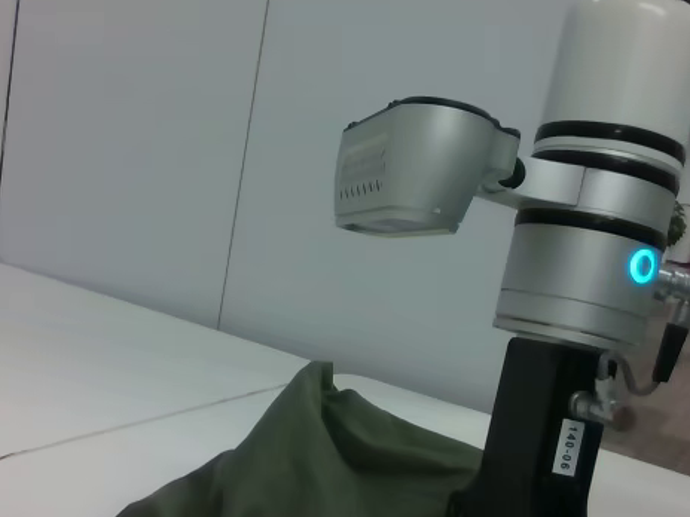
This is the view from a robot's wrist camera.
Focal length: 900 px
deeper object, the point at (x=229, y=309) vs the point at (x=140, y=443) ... the point at (x=229, y=309)
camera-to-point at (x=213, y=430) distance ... 0.732 meters
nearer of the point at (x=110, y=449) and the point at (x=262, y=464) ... the point at (x=262, y=464)
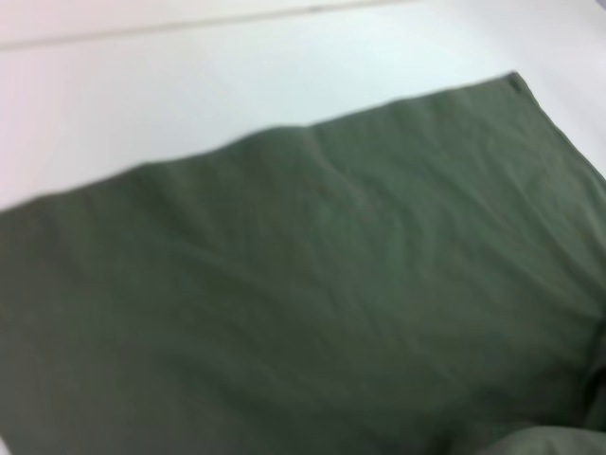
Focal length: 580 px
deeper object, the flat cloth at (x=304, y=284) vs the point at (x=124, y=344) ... the flat cloth at (x=304, y=284)
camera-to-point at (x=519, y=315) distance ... 0.381 meters
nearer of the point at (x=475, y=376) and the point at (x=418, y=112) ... the point at (x=475, y=376)
